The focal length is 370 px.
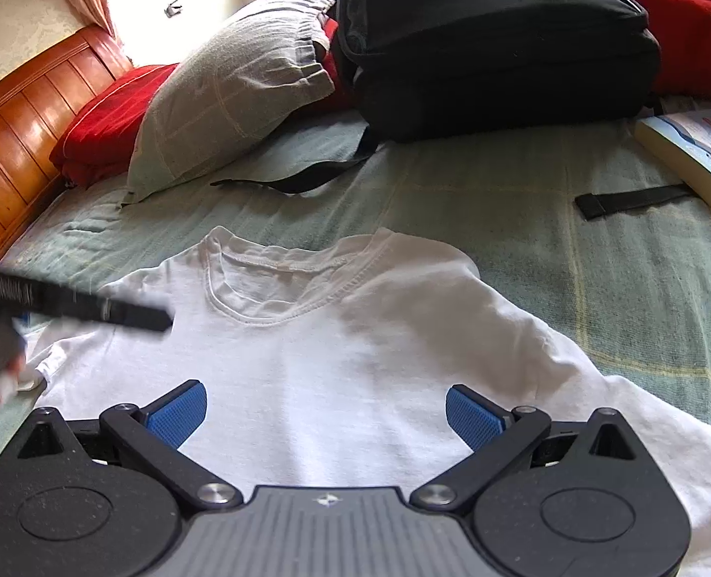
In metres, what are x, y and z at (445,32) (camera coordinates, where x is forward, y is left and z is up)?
(0.238, -0.075, 0.202)

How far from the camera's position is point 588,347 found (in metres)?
0.18

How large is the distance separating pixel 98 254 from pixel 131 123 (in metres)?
0.41

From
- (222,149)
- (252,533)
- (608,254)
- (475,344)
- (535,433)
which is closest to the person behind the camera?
(252,533)

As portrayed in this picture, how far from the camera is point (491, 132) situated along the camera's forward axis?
1.140 feet

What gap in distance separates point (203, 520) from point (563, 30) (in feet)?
1.15

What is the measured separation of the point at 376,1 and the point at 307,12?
39.8cm

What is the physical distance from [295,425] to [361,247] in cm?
14.0

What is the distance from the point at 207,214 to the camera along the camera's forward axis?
42.7 centimetres

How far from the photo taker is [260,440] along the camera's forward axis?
19.3 centimetres

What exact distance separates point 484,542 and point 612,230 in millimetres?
257

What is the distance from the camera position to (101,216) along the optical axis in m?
0.59

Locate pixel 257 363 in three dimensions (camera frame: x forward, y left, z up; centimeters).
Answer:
(23.4, 6.4, -4.9)

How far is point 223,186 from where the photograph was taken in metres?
0.47

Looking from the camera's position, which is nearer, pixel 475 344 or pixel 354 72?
pixel 475 344

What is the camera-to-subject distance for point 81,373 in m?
0.29

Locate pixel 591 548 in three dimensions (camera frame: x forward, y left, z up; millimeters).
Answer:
(39, -38, -40)

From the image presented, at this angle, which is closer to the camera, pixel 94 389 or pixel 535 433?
pixel 535 433

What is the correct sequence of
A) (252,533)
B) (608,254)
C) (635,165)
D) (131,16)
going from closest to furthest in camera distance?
(252,533) < (608,254) < (635,165) < (131,16)

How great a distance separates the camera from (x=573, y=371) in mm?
149

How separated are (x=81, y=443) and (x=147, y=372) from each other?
22.0 cm

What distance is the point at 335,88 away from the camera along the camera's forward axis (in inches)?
17.09

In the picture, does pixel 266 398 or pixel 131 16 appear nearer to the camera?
pixel 266 398
